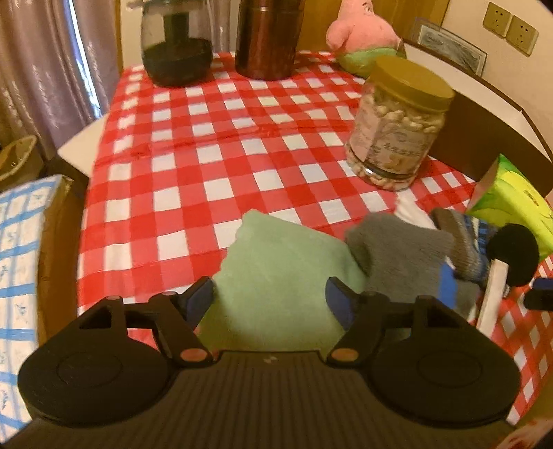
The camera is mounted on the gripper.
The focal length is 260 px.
<question>The surface at (380, 315): more than 5 cm from the lens or not?
a) No b) Yes</question>
<answer>b</answer>
<question>what is distance of the surface at (384, 69) to the camera
a) 46.5 cm b) 13.0 cm c) 30.4 cm d) 19.9 cm</question>
<answer>d</answer>
<question>Give me the depth of the surface at (443, 106).
a) 19.3 cm b) 37.9 cm</question>
<answer>a</answer>
